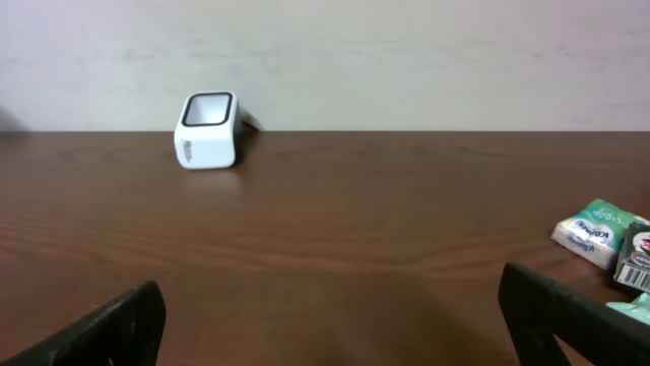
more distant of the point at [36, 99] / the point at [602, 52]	the point at [36, 99]
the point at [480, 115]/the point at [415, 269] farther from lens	the point at [480, 115]
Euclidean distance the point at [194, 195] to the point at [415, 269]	300 millimetres
